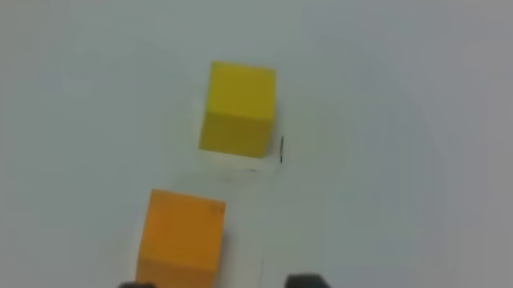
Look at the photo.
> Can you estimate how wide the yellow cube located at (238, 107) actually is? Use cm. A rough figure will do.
4 centimetres
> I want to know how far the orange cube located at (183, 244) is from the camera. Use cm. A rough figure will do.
35 centimetres
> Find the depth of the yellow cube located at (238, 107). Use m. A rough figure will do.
0.41 metres
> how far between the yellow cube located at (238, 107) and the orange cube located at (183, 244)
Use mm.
96 millimetres
